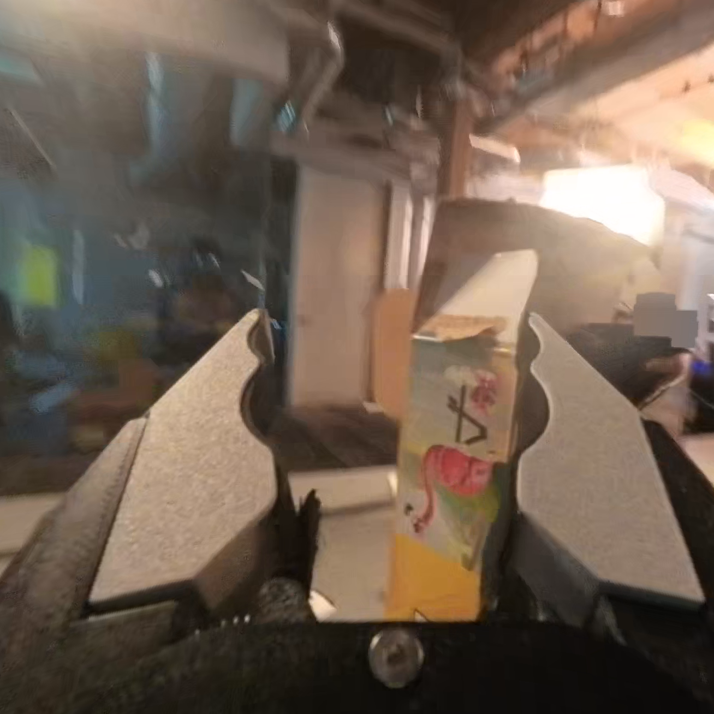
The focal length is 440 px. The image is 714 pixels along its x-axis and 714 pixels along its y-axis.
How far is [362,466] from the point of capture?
2811 mm

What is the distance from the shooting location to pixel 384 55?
3.365 meters

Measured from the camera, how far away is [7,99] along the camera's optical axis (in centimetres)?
407.1

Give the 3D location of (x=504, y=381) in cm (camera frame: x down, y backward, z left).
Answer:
(1.0, -15.9, -5.6)

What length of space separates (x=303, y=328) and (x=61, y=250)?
2.259 metres

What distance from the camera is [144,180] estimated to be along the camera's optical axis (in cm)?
452.4

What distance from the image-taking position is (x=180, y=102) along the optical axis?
4.202 metres

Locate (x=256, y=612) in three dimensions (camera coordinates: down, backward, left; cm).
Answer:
(4.0, -7.1, 1.5)

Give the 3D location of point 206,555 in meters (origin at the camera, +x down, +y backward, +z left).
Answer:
(0.029, -0.067, 0.021)

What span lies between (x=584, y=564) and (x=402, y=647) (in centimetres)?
2.9

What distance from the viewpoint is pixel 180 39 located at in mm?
2592

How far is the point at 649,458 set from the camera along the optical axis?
0.249 feet

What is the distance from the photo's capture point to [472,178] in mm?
4265

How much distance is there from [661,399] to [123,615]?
37.5 centimetres

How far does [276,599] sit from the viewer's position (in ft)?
0.211
